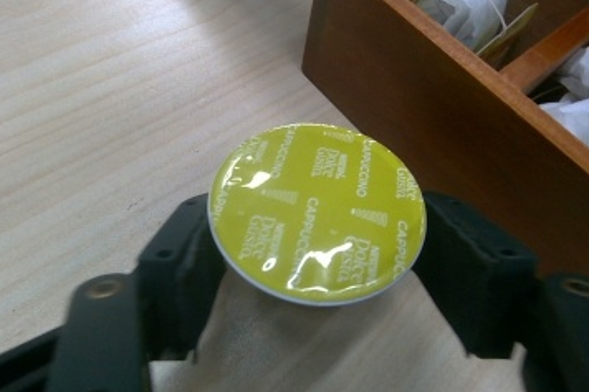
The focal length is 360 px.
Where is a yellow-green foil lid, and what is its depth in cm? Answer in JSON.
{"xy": [316, 210], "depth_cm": 7.7}
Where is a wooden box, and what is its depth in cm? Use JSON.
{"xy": [445, 108], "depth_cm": 10.4}
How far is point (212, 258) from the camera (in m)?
0.083
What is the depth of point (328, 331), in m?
0.111
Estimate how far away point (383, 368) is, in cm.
10.8
